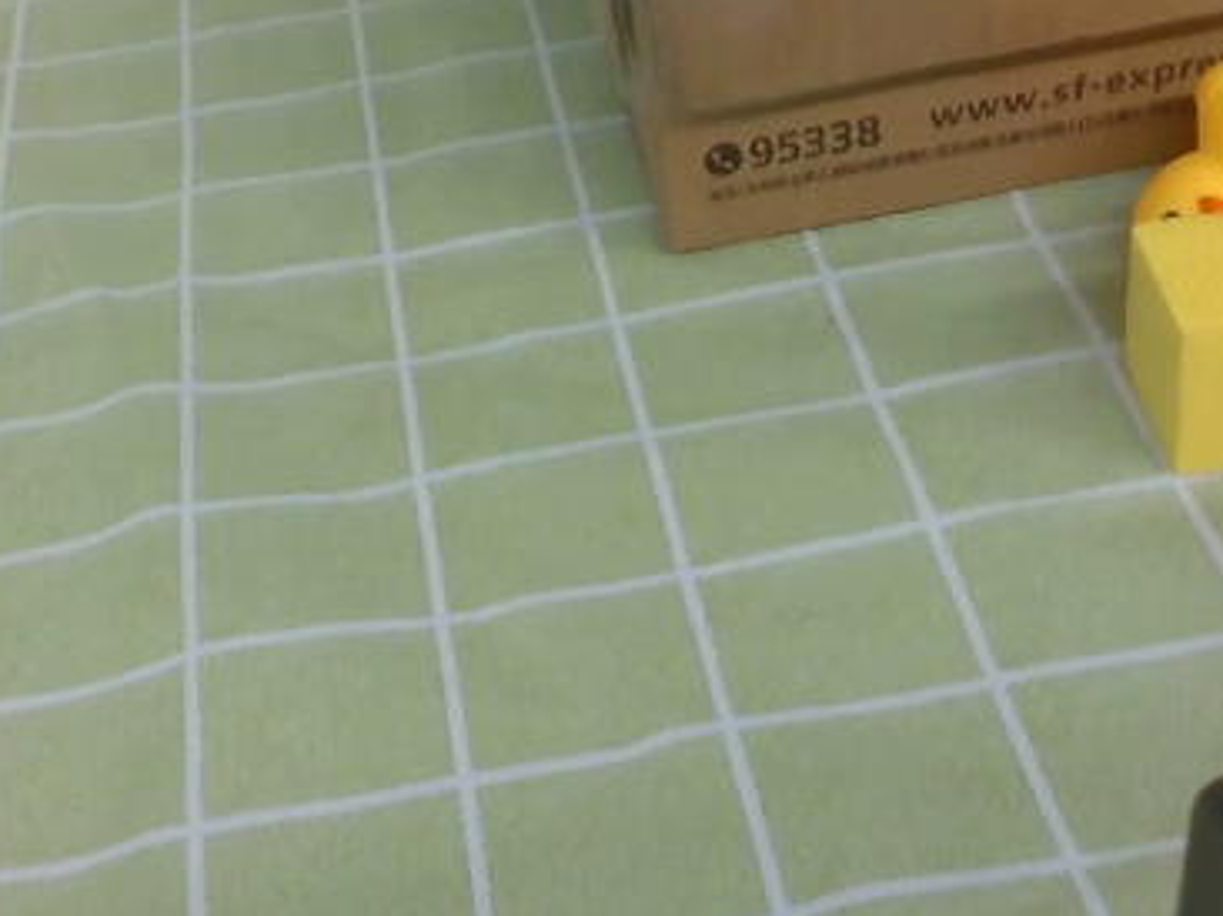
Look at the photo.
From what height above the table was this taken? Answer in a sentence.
It's 294 millimetres up.
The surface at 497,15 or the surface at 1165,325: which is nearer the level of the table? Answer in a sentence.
The surface at 497,15 is lower.
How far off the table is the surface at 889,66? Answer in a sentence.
It's 47 millimetres up.
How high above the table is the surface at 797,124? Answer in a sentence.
It's 35 millimetres up.
